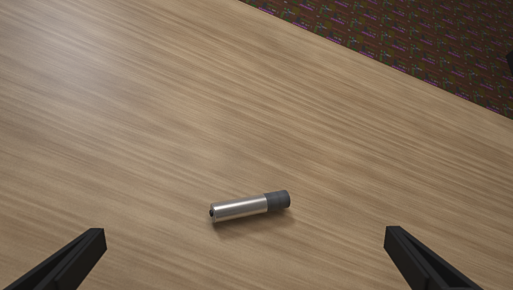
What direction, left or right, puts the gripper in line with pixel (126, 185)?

Left.

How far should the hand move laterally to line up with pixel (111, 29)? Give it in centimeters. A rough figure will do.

Should be 10 cm to the left.

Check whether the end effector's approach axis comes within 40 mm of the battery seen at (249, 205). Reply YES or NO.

YES

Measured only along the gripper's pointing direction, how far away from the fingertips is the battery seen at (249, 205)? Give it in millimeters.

The battery seen at (249, 205): 59 mm.

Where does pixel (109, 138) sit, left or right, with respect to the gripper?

Left!

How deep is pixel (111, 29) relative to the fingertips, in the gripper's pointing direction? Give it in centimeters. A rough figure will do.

14 cm more.

